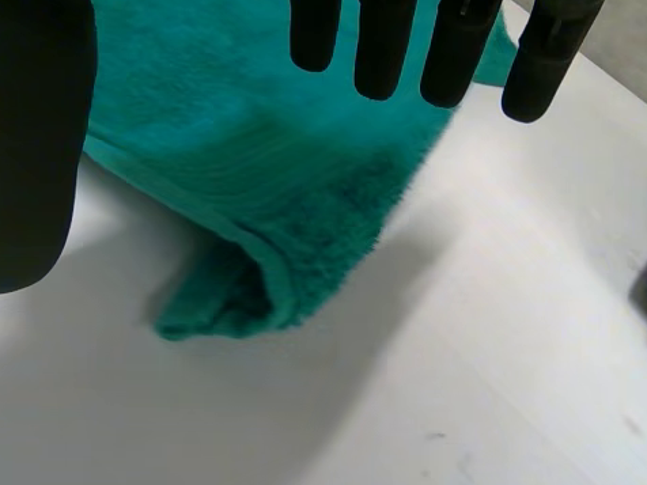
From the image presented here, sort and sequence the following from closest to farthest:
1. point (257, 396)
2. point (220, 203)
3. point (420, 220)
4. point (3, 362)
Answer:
point (3, 362) → point (257, 396) → point (220, 203) → point (420, 220)

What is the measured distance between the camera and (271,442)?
0.131 m

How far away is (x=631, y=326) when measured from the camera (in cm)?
24.9

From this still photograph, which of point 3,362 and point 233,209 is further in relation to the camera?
point 233,209

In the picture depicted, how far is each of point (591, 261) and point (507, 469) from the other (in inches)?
5.86

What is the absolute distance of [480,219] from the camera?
24.7cm

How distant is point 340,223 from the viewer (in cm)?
19.2

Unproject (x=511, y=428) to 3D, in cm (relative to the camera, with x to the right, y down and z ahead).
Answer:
(6.0, 5.9, 17.3)

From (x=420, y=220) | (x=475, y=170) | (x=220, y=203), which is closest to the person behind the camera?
(x=220, y=203)

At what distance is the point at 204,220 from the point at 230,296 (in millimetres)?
25

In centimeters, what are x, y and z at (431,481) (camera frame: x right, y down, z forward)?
(2.9, 6.5, 14.6)

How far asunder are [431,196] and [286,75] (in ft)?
0.279

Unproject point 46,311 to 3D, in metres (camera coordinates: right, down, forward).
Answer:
(-0.067, 0.017, 0.126)

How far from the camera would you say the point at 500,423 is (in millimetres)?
172

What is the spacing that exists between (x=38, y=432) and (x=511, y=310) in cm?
17.1

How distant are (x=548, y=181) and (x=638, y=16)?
1.254 feet

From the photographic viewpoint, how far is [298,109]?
0.230 meters

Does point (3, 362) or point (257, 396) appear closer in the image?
point (3, 362)

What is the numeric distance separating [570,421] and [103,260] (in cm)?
16.2

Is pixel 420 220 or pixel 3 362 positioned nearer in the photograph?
pixel 3 362

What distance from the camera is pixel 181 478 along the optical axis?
4.58 inches

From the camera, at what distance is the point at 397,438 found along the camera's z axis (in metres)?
0.150

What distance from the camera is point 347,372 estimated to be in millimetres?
156
